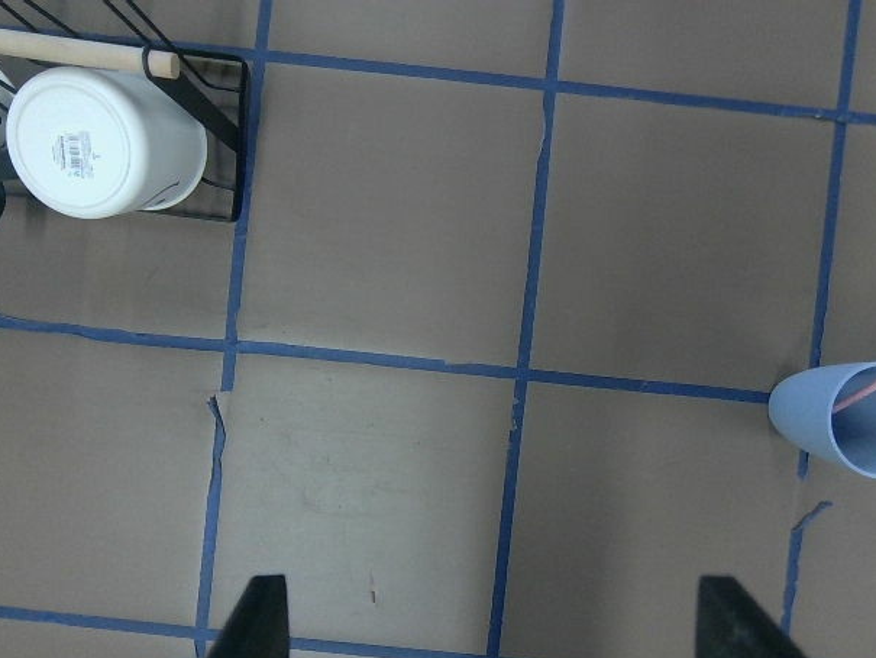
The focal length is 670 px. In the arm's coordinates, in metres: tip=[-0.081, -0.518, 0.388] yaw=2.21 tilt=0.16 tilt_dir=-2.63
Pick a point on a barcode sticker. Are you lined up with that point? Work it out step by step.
Barcode sticker: at (73, 152)
Spot straight below the gripper: (446, 440)
Error right in the picture ≈ -0.221 m
Error up in the picture ≈ 0.189 m
Picture right, in the arm's axes = (cos(yaw), sin(yaw)) = (cos(2.21), sin(2.21)) = (-0.597, 0.803)
Picture up, in the arm's axes = (-sin(yaw), cos(yaw)) = (-0.803, -0.597)
Move = error right × picture right + error up × picture up = -0.221 × (-0.597, 0.803) + 0.189 × (-0.803, -0.597) = (-0.020, -0.290) m
Target = tip + move = (-0.081, -0.518) + (-0.020, -0.290) = (-0.101, -0.808) m
Distance to move = √((-0.020)² + (-0.290)²) = 0.291 m
Lined up (within 0.02 m)? 0.291 ≥ 0.02, so no
